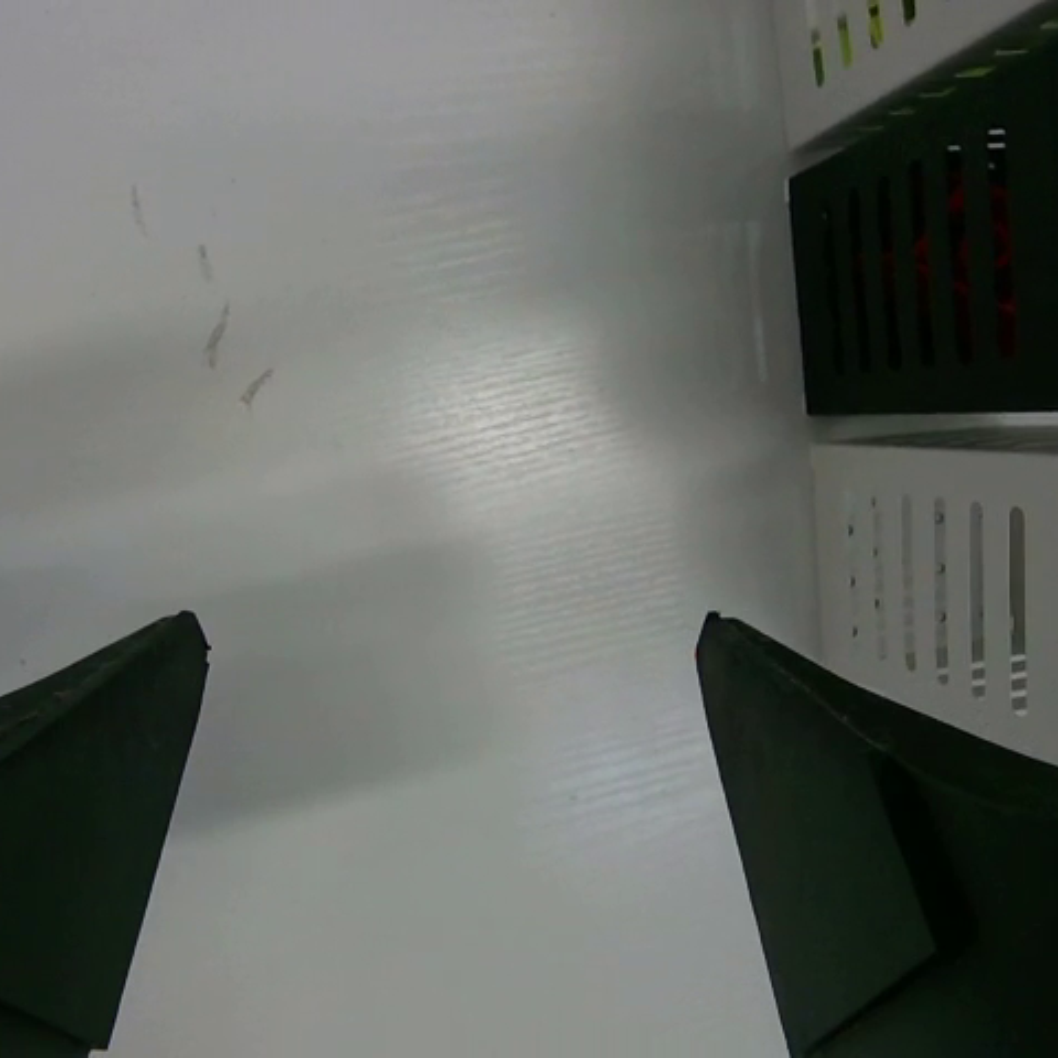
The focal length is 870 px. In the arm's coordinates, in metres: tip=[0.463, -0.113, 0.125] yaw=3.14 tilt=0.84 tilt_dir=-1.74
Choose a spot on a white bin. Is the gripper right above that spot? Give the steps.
White bin: at (999, 578)
Spot straight below the gripper: (396, 576)
Gap right in the image ≈ 0.135 m
Gap up in the image ≈ 0.004 m
Image right, in the arm's axes = (cos(yaw), sin(yaw)) = (cos(3.14), sin(3.14)) = (-1.000, 0.002)
Image up, in the arm's axes = (-sin(yaw), cos(yaw)) = (-0.002, -1.000)
Move = gap right × image right + gap up × image up = 0.135 × (-1.000, 0.002) + 0.004 × (-0.002, -1.000) = (-0.135, -0.004) m
Goal = tip + move = (0.463, -0.113) + (-0.135, -0.004) = (0.328, -0.117) m
Length of the move = √((-0.135)² + (-0.004)²) = 0.135 m
Lined up (within 0.02 m)? 0.135 ≥ 0.02, so no
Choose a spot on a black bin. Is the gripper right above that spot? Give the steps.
Black bin: at (951, 258)
Spot straight below the gripper: (396, 576)
Gap right in the image ≈ 0.125 m
Gap up in the image ≈ 0.079 m
Image right, in the arm's axes = (cos(yaw), sin(yaw)) = (cos(3.14), sin(3.14)) = (-1.000, 0.002)
Image up, in the arm's axes = (-sin(yaw), cos(yaw)) = (-0.002, -1.000)
Move = gap right × image right + gap up × image up = 0.125 × (-1.000, 0.002) + 0.079 × (-0.002, -1.000) = (-0.125, -0.079) m
Goal = tip + move = (0.463, -0.113) + (-0.125, -0.079) = (0.338, -0.192) m
Length of the move = √((-0.125)² + (-0.079)²) = 0.148 m
Lined up (within 0.02 m)? 0.148 ≥ 0.02, so no
